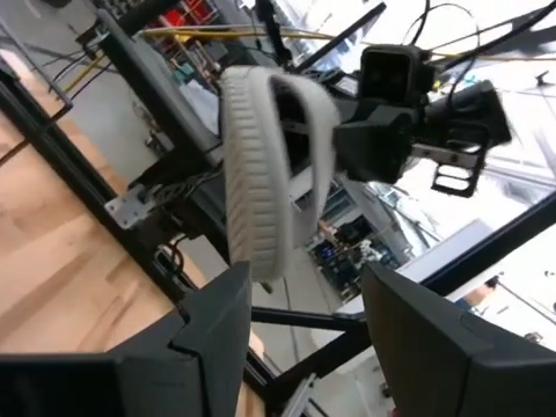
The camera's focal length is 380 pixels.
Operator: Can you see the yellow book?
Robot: no
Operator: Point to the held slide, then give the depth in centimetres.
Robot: column 254, row 163, 18.9cm
